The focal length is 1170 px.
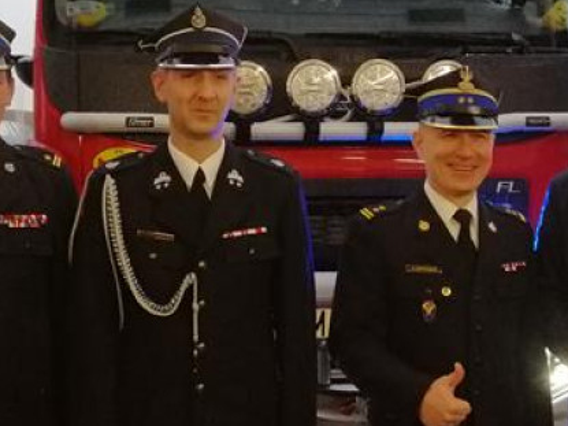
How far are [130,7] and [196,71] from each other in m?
1.59

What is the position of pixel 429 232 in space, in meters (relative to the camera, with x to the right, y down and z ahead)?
(0.39, 0.05, 3.11)

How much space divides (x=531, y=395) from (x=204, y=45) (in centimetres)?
126

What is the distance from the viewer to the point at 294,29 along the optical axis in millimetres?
4462

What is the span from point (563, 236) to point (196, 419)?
115 cm

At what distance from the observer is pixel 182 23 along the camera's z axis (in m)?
3.06

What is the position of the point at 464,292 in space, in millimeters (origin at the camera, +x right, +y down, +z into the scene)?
(475, 208, 3084)

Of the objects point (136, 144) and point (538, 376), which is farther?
point (136, 144)

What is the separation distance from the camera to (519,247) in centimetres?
318

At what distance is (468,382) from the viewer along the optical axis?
3.06m

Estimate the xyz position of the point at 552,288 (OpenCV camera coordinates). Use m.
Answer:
(0.76, 0.21, 3.31)

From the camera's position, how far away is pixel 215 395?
9.68 ft

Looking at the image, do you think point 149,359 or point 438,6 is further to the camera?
point 438,6

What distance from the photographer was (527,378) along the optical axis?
123 inches

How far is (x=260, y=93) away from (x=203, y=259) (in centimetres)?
138

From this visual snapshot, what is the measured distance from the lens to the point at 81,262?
2916 millimetres

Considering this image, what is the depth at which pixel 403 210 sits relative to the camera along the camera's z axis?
3147 millimetres

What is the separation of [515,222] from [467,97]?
0.39 metres

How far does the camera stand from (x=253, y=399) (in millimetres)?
2995

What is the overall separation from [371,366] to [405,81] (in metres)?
1.67

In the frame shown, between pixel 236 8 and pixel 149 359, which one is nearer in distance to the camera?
pixel 149 359
